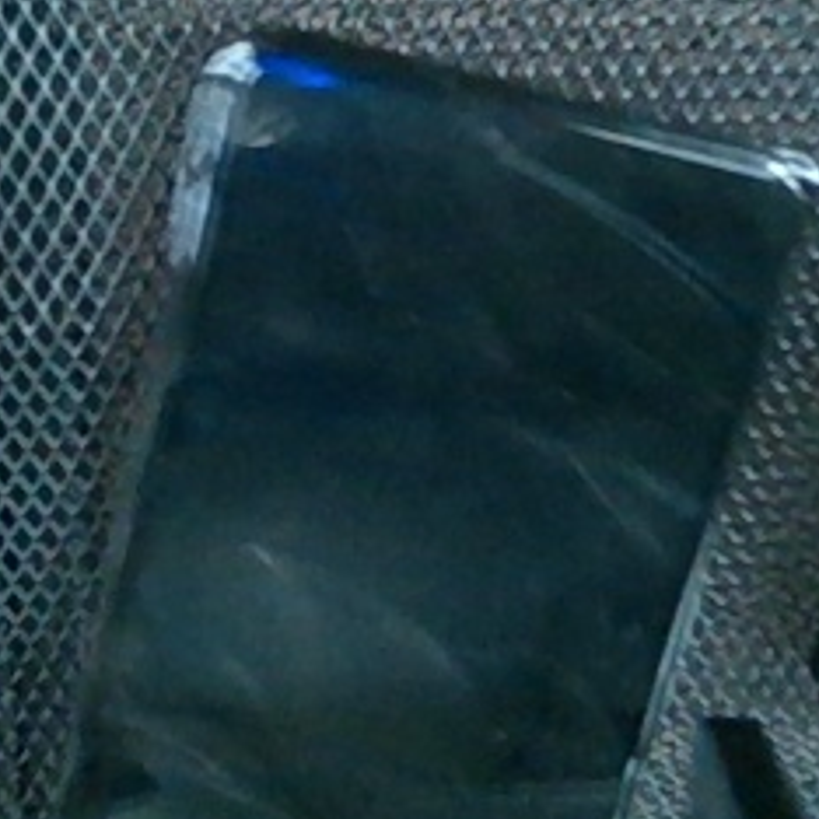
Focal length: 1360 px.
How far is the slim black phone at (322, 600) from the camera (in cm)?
16.5
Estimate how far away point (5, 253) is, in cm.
20.1
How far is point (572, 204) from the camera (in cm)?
15.5
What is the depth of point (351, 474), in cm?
16.0
